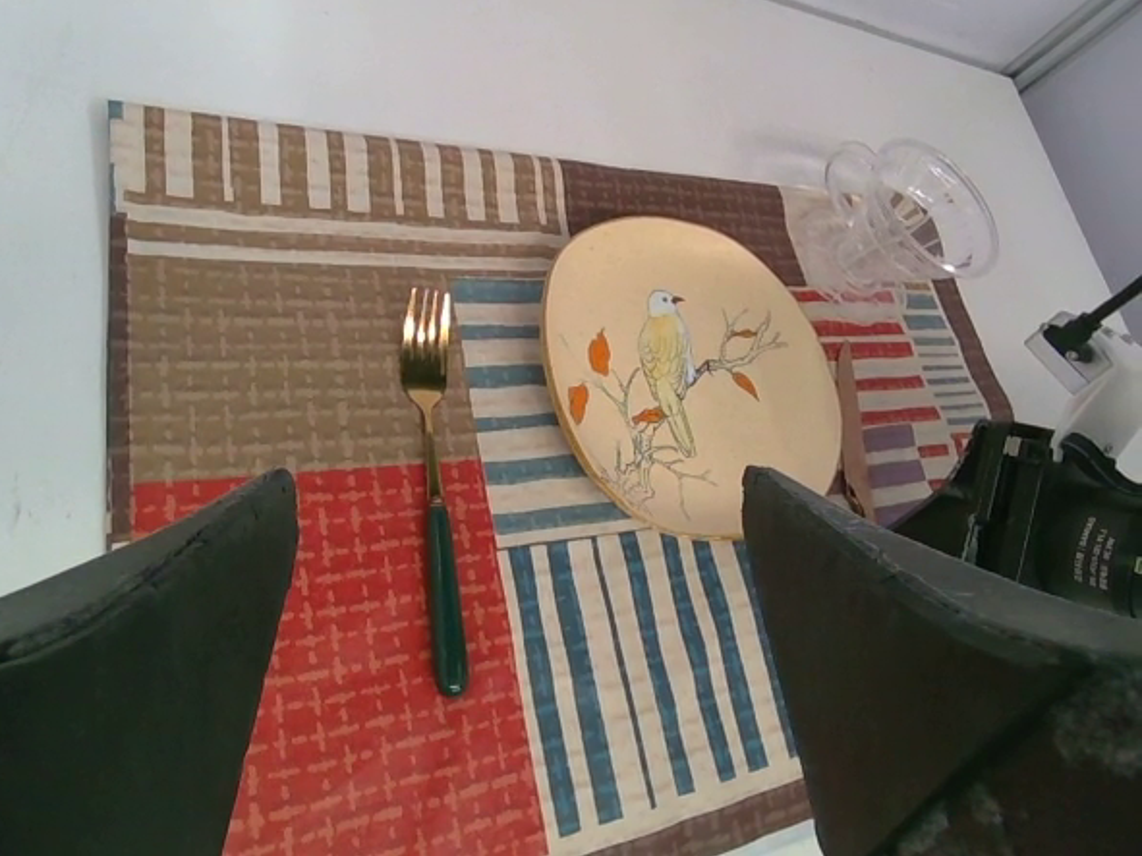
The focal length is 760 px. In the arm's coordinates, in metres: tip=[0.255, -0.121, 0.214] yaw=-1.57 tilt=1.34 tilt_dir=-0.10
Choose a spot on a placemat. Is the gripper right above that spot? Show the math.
Placemat: pixel (621, 727)
Going straight down, the gripper lands at: (333, 630)
Error right in the image ≈ 0.137 m
Error up in the image ≈ -0.037 m
Image right, in the arm's axes = (cos(yaw), sin(yaw)) = (cos(-1.57), sin(-1.57)) = (0.001, -1.000)
Image up, in the arm's axes = (-sin(yaw), cos(yaw)) = (1.000, 0.001)
Move = error right · image right + error up · image up = 0.137 · (0.001, -1.000) + (-0.037) · (1.000, 0.001) = (-0.037, -0.137) m
New position = tip + move = (0.255, -0.121) + (-0.037, -0.137) = (0.218, -0.258) m
Length of the move = √((-0.037)² + (-0.137)²) = 0.142 m
Lined up (within 0.02 m)? 0.142 ≥ 0.02, so no
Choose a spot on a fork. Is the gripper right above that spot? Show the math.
Fork: pixel (428, 321)
Going straight down, the gripper lands at: (333, 630)
Error right in the image ≈ 0.031 m
Error up in the image ≈ 0.154 m
Image right, in the arm's axes = (cos(yaw), sin(yaw)) = (cos(-1.57), sin(-1.57)) = (0.001, -1.000)
Image up, in the arm's axes = (-sin(yaw), cos(yaw)) = (1.000, 0.001)
Move = error right · image right + error up · image up = 0.031 · (0.001, -1.000) + 0.154 · (1.000, 0.001) = (0.154, -0.031) m
New position = tip + move = (0.255, -0.121) + (0.154, -0.031) = (0.409, -0.152) m
Length of the move = √(0.154² + (-0.031)²) = 0.157 m
Lined up (within 0.02 m)? 0.157 ≥ 0.02, so no
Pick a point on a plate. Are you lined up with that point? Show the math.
Plate: pixel (688, 375)
Going straight down, the gripper lands at: (333, 630)
Error right in the image ≈ 0.188 m
Error up in the image ≈ 0.152 m
Image right, in the arm's axes = (cos(yaw), sin(yaw)) = (cos(-1.57), sin(-1.57)) = (0.001, -1.000)
Image up, in the arm's axes = (-sin(yaw), cos(yaw)) = (1.000, 0.001)
Move = error right · image right + error up · image up = 0.188 · (0.001, -1.000) + 0.152 · (1.000, 0.001) = (0.152, -0.188) m
New position = tip + move = (0.255, -0.121) + (0.152, -0.188) = (0.407, -0.309) m
Length of the move = √(0.152² + (-0.188)²) = 0.242 m
Lined up (within 0.02 m)? 0.242 ≥ 0.02, so no
